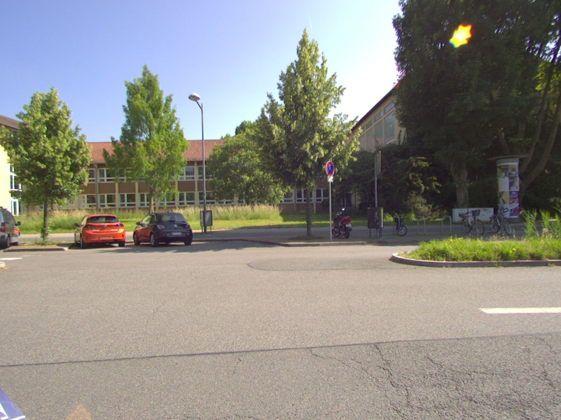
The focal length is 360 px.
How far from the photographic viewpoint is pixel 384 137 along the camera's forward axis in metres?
38.7

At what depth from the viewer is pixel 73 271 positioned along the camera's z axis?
8279mm

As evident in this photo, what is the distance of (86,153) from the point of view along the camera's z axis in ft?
54.9

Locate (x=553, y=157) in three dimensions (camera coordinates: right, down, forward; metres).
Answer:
(23.28, -4.38, 31.08)

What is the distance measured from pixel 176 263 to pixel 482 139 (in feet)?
70.8

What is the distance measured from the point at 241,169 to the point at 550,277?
98.2 ft

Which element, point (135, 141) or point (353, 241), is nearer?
point (353, 241)

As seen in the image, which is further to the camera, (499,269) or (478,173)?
(478,173)

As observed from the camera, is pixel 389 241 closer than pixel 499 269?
No

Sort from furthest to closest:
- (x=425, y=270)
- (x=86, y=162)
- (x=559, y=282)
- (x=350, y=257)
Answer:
(x=86, y=162)
(x=350, y=257)
(x=425, y=270)
(x=559, y=282)

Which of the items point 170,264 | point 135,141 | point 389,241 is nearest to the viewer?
point 170,264

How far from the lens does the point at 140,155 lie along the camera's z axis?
3037 centimetres

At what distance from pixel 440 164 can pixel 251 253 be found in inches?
935

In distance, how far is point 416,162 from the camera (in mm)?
30171

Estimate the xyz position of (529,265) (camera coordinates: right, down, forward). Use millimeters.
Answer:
(5203, 1135, 7631)

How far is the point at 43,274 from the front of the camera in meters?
7.87

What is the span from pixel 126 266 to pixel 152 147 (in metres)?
25.1

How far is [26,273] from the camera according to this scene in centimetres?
799

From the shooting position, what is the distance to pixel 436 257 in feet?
26.8

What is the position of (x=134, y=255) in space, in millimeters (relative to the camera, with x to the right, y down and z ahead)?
(-4728, 1456, 11558)

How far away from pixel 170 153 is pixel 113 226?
20.6 m

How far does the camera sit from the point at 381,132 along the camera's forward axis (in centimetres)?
3927

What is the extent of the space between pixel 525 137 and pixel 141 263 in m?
33.5
